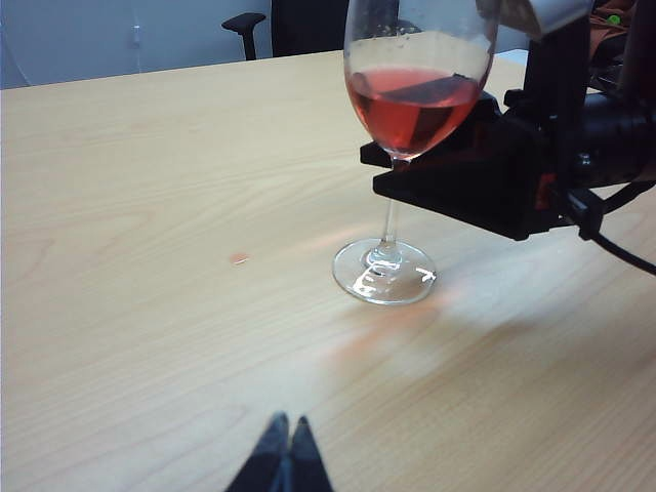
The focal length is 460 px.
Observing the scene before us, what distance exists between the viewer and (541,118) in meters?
0.236

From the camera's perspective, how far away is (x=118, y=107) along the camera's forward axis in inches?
21.97

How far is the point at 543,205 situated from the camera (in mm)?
245

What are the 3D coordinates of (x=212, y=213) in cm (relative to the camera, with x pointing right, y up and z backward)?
(-10.3, 2.8, -38.5)

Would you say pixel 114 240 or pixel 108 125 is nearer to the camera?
pixel 114 240

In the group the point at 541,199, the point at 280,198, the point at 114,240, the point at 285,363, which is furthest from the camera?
the point at 280,198

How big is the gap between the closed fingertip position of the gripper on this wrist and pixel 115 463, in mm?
163

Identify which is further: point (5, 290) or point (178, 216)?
point (178, 216)

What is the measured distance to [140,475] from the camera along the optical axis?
0.692ft

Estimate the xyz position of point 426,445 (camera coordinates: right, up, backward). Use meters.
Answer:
(0.044, -0.098, -0.230)

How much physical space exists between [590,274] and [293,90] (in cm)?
45.1

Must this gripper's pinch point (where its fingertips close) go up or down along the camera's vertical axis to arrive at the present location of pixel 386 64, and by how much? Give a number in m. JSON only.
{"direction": "up", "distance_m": 0.116}

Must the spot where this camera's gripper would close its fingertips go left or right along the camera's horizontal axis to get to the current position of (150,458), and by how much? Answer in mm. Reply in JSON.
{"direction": "left", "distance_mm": 77}

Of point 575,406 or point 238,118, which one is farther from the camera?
point 238,118

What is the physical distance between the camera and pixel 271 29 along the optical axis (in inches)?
72.65

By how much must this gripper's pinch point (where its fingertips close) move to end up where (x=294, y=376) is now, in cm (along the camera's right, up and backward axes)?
(-1.4, -3.4, -16.4)

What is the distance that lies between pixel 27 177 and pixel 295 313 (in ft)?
0.961

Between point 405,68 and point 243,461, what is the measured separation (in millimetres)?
192

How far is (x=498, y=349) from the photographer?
11.16 inches

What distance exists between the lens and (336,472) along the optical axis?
21.7 cm

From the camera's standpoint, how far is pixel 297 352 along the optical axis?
27.3 cm

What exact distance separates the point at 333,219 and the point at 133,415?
21.1 cm

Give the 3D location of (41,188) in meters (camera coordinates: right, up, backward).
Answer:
(-0.254, 0.051, -0.402)

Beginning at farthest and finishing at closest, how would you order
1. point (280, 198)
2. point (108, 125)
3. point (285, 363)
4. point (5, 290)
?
point (108, 125) → point (280, 198) → point (5, 290) → point (285, 363)

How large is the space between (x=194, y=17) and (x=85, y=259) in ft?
5.554

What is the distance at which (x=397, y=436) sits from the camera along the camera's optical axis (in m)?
0.233

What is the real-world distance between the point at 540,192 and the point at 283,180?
0.827ft
